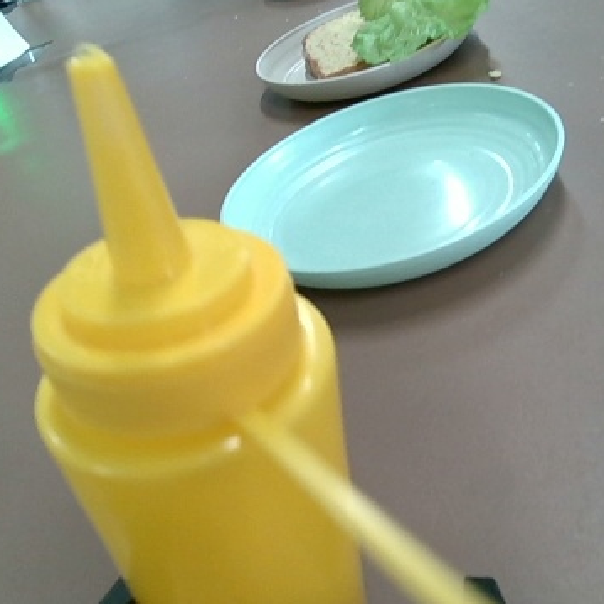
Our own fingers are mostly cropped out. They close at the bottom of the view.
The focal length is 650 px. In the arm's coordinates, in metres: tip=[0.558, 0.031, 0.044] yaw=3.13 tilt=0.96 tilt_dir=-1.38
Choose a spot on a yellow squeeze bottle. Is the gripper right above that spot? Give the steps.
Yellow squeeze bottle: pixel (175, 328)
Going straight down, the gripper lands at: (314, 601)
Gap right in the picture ≈ 0.016 m (measured parallel to the ground, though from here the point appears left of the landing spot)
Gap up in the picture ≈ -0.013 m (measured parallel to the ground, though from here the point appears above the landing spot)
Picture right, in the arm's axes = (cos(yaw), sin(yaw)) = (cos(3.13), sin(3.13)) = (-1.000, 0.012)
Picture up, in the arm's axes = (-sin(yaw), cos(yaw)) = (-0.012, -1.000)
Move = gap right * picture right + gap up * picture up = 0.016 * (-1.000, 0.012) + (-0.013) * (-0.012, -1.000) = (-0.016, 0.013) m
Goal = tip + move = (0.558, 0.031) + (-0.016, 0.013) = (0.542, 0.044) m
Length of the move = sqrt((-0.016)^2 + 0.013^2) = 0.021 m
Lined up (within 0.02 m)? 0.021 >= 0.02, so no
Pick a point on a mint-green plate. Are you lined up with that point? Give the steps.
Mint-green plate: pixel (381, 194)
Going straight down, the gripper lands at: (314, 601)
Gap right in the picture ≈ 0.016 m
Gap up in the picture ≈ 0.276 m
Picture right, in the arm's axes = (cos(yaw), sin(yaw)) = (cos(3.13), sin(3.13)) = (-1.000, 0.012)
Picture up, in the arm's axes = (-sin(yaw), cos(yaw)) = (-0.012, -1.000)
Move = gap right * picture right + gap up * picture up = 0.016 * (-1.000, 0.012) + 0.276 * (-0.012, -1.000) = (-0.019, -0.276) m
Goal = tip + move = (0.558, 0.031) + (-0.019, -0.276) = (0.539, -0.245) m
Length of the move = sqrt((-0.019)^2 + (-0.276)^2) = 0.277 m
Lined up (within 0.02 m)? 0.277 >= 0.02, so no
